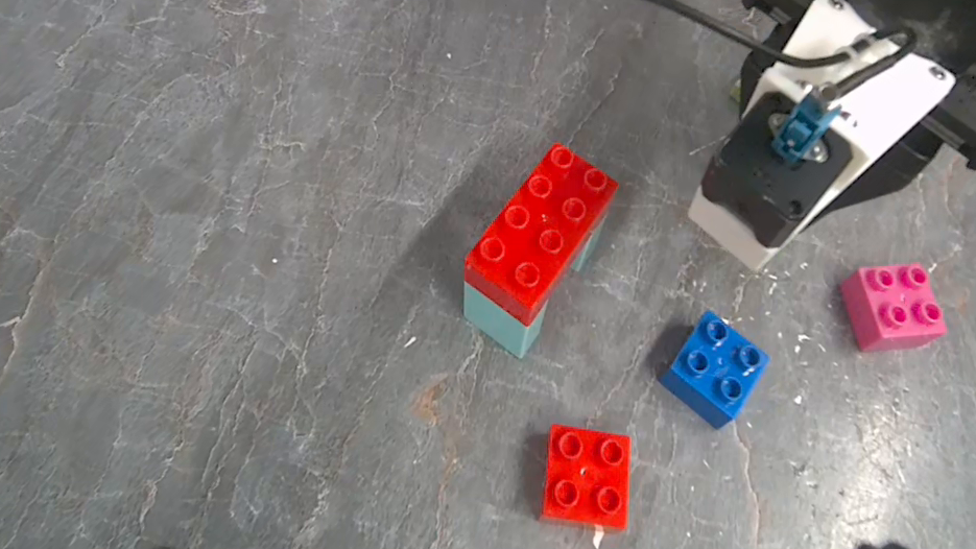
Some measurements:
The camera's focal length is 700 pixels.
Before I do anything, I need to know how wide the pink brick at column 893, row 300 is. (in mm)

about 38 millimeters

